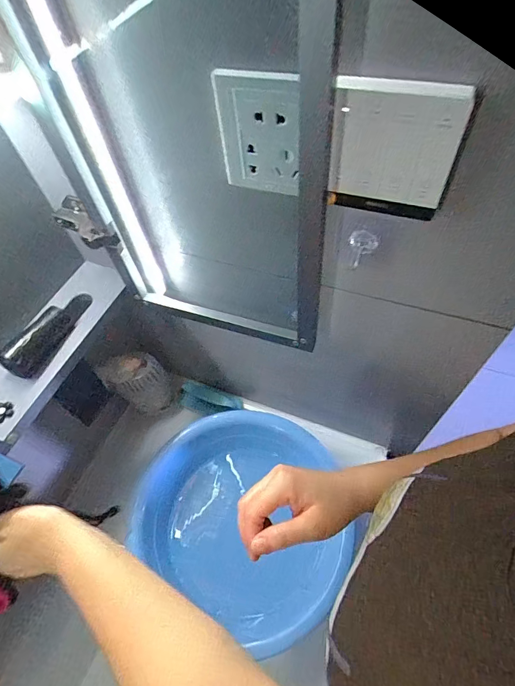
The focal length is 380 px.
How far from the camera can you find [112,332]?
597 millimetres

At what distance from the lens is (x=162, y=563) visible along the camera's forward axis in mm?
581

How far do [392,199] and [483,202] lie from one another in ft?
0.20

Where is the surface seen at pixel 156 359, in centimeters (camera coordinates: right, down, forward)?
(-17.7, 2.9, 66.8)

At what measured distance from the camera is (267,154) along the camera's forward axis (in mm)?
299

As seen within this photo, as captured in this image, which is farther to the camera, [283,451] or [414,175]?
[283,451]

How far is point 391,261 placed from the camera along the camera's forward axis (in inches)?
13.53

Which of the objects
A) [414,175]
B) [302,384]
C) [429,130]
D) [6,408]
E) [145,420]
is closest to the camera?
[429,130]

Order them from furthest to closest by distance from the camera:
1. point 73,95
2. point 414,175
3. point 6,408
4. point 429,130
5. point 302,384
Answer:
point 302,384, point 6,408, point 73,95, point 414,175, point 429,130

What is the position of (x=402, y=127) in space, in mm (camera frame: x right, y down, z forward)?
(91, -136, 239)

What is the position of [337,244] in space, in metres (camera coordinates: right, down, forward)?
(0.074, -0.091, 0.352)

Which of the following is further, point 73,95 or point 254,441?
point 254,441

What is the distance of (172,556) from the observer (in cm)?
59.2

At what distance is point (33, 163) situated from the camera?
1.349 feet

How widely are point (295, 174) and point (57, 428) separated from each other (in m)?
0.54

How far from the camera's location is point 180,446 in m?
0.64

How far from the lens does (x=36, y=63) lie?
0.29 meters

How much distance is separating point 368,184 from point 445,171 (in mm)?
51

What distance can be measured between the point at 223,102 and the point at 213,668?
0.42m

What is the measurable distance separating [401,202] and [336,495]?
26.2 cm

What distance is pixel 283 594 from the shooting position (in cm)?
57.0

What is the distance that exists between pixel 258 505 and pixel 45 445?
0.40 m
